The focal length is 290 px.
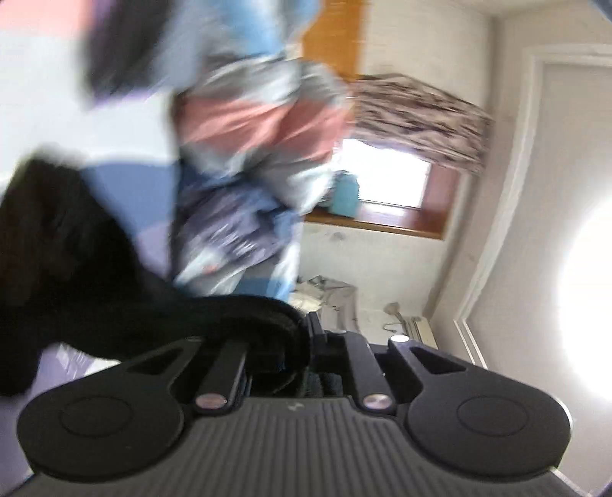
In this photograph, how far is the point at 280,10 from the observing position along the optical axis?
595 mm

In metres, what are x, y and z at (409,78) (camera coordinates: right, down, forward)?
(0.906, -1.379, 1.861)

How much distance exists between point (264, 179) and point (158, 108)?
0.373 meters

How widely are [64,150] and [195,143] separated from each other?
0.426 metres

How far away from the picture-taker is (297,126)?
709 millimetres

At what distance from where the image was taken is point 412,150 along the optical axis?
2.272 metres

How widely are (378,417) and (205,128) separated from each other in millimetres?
710

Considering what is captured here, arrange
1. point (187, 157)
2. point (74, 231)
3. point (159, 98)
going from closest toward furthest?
1. point (74, 231)
2. point (159, 98)
3. point (187, 157)

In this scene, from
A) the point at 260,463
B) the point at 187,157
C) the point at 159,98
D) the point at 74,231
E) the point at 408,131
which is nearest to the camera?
the point at 260,463

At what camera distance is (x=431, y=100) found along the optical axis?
1.950m

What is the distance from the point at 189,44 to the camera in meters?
0.303

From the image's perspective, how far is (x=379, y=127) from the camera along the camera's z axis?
2.205 metres

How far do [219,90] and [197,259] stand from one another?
0.447 meters

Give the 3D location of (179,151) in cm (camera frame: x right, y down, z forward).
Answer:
(-31.8, -26.6, 69.4)

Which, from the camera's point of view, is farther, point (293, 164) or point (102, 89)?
point (293, 164)

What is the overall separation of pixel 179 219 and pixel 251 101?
38.2 centimetres

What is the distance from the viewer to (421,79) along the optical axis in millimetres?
1878

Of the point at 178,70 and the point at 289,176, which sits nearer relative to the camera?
the point at 178,70

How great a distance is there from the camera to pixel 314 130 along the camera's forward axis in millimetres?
702

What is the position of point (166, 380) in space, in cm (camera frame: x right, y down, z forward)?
(-3.5, 3.5, 6.5)

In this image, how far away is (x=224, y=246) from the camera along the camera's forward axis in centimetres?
78.3

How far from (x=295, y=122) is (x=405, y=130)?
1.878 meters

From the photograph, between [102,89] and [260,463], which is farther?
[102,89]
